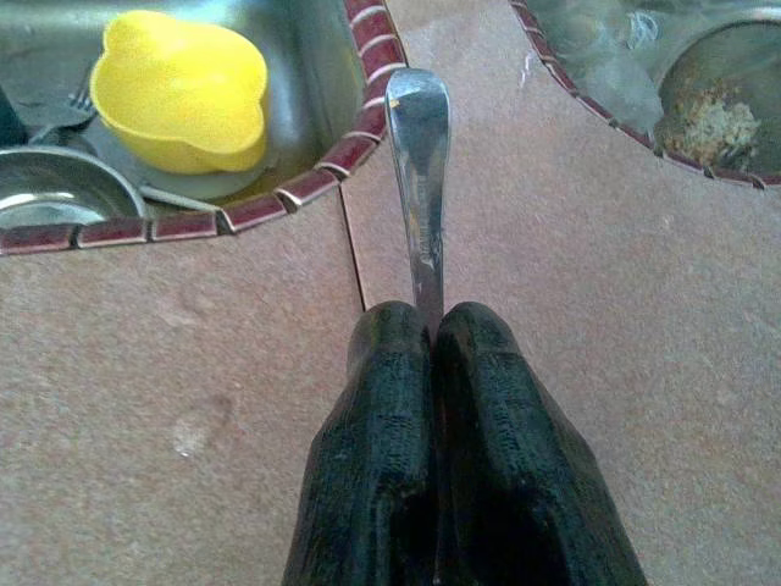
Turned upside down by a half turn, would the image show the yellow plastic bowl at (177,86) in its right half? yes
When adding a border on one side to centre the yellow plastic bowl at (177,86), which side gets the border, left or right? left
